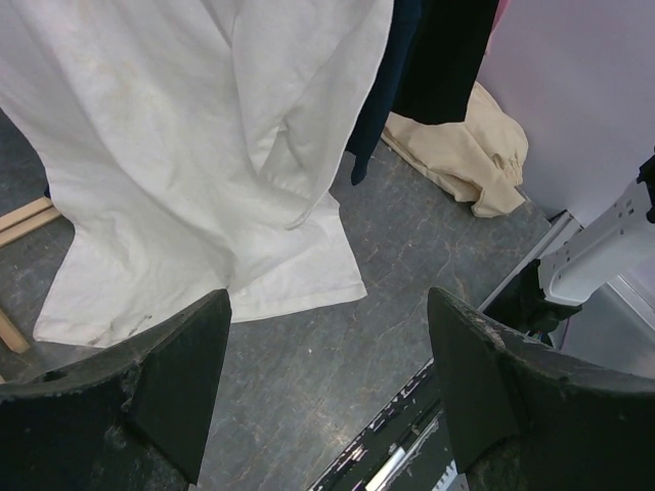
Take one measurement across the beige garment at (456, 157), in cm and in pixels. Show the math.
Real span ≈ 20.0 cm
Edges: (432, 182), (502, 112)
Span in pixels = sqrt((502 - 432)^2 + (182 - 112)^2) = 99 px
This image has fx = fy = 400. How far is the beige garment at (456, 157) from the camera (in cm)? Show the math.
Depth = focal length * real span / span in pixels = 400 * 20.0 / 99 = 80.8 cm
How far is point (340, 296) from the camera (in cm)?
60.1
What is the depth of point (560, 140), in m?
0.78
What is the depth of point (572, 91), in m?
0.71
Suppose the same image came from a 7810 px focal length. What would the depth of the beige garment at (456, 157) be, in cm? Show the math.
Depth = focal length * real span / span in pixels = 7810 * 20.0 / 99 = 1577.8 cm
